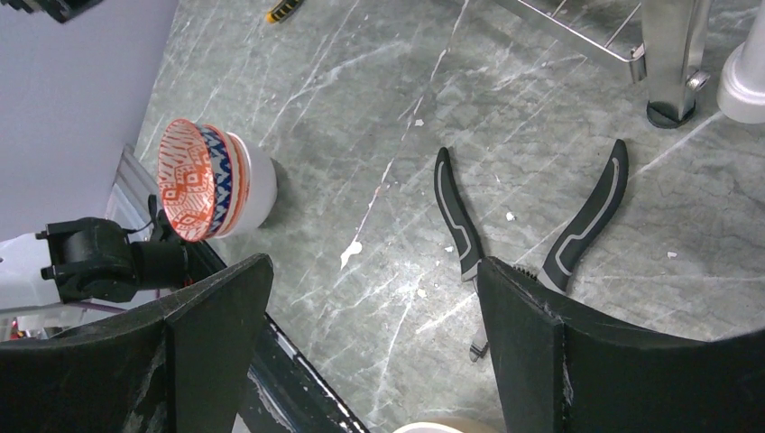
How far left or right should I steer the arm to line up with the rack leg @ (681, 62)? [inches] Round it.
Roughly 5 inches right.

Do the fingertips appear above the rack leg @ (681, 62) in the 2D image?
No.

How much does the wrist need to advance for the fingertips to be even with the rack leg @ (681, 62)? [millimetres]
About 69 millimetres along the axis.

